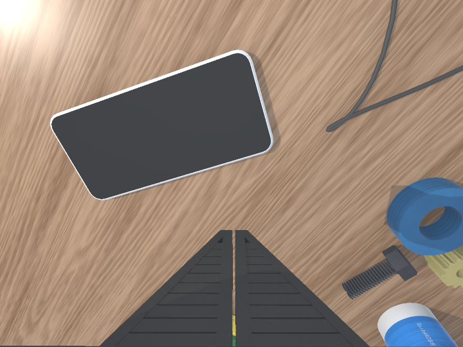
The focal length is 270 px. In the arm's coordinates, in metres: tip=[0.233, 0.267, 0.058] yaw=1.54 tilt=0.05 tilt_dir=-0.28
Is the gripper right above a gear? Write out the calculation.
Gear: at (447, 266)
Going straight down, the gripper lands at: (235, 150)
Gap right in the image ≈ 0.178 m
Gap up in the image ≈ -0.100 m
Image right, in the arm's axes = (cos(yaw), sin(yaw)) = (cos(1.54), sin(1.54)) = (0.031, 1.000)
Image up, in the arm's axes = (-sin(yaw), cos(yaw)) = (-1.000, 0.031)
Move = gap right × image right + gap up × image up = 0.178 × (0.031, 1.000) + (-0.100) × (-1.000, 0.031) = (0.106, 0.175) m
Goal = tip + move = (0.233, 0.267) + (0.106, 0.175) = (0.339, 0.442) m
Distance to move = √(0.106² + 0.175²) = 0.205 m
Lined up (within 0.02 m)? 0.205 ≥ 0.02, so no
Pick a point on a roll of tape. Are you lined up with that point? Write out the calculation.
Roll of tape: at (420, 204)
Going straight down, the gripper lands at: (235, 150)
Gap right in the image ≈ 0.141 m
Gap up in the image ≈ -0.041 m
Image right, in the arm's axes = (cos(yaw), sin(yaw)) = (cos(1.54), sin(1.54)) = (0.031, 1.000)
Image up, in the arm's axes = (-sin(yaw), cos(yaw)) = (-1.000, 0.031)
Move = gap right × image right + gap up × image up = 0.141 × (0.031, 1.000) + (-0.041) × (-1.000, 0.031) = (0.045, 0.140) m
Goal = tip + move = (0.233, 0.267) + (0.045, 0.140) = (0.278, 0.407) m
Distance to move = √(0.045² + 0.140²) = 0.147 m
Lined up (within 0.02 m)? 0.147 ≥ 0.02, so no
